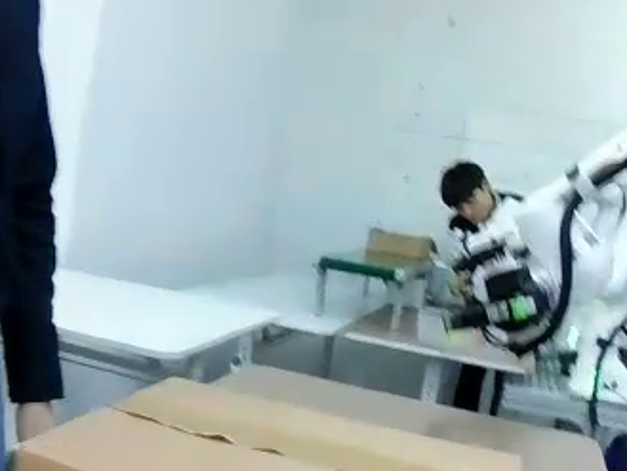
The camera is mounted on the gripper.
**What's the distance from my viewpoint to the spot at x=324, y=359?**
3.24 m

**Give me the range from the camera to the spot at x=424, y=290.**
2.48 m

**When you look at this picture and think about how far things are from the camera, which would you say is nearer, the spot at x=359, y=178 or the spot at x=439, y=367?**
The spot at x=439, y=367

